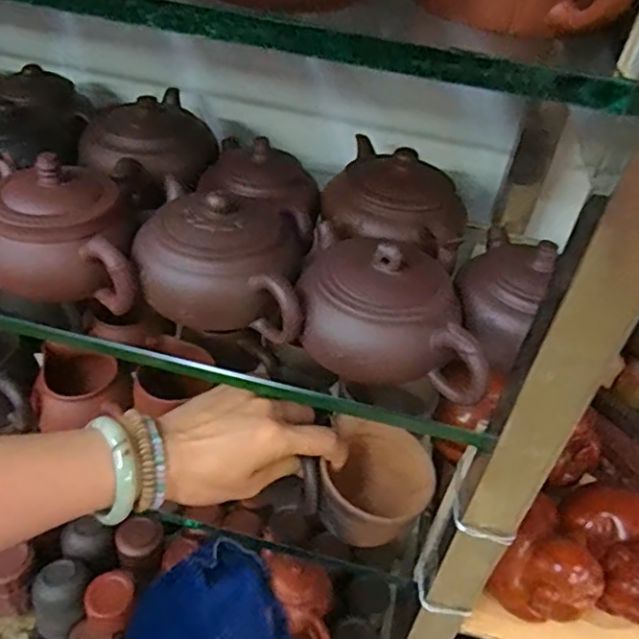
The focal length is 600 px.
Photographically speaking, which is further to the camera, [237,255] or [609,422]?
[609,422]

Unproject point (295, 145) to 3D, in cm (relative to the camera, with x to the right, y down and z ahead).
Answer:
(-2.3, -16.9, 58.3)

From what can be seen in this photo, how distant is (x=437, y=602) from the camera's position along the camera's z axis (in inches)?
15.72

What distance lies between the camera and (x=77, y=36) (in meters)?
0.57

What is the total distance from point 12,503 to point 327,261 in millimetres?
218

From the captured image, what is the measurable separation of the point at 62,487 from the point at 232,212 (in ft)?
0.60

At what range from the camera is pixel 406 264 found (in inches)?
14.03

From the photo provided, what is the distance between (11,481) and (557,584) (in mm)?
339

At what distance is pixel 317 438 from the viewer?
409 mm

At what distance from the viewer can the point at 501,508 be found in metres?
0.33

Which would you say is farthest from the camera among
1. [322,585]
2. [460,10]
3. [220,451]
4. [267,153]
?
[322,585]

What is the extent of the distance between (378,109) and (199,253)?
0.28 m

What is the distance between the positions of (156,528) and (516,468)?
59.2 centimetres

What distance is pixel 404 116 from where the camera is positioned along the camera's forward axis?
53.9 centimetres

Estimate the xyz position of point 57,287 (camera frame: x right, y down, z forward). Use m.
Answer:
(-0.163, -0.020, 0.372)

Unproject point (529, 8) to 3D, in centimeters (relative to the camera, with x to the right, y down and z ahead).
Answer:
(8.4, -12.5, 24.0)

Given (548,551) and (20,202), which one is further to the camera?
(548,551)

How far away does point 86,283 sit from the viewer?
1.224 feet

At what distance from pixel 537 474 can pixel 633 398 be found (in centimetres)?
32.3

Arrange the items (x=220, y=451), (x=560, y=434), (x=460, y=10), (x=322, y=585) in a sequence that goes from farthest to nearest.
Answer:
(x=322, y=585) → (x=220, y=451) → (x=560, y=434) → (x=460, y=10)

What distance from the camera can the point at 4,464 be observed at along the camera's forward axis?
0.32 metres

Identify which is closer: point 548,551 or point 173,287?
point 173,287

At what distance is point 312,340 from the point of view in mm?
343
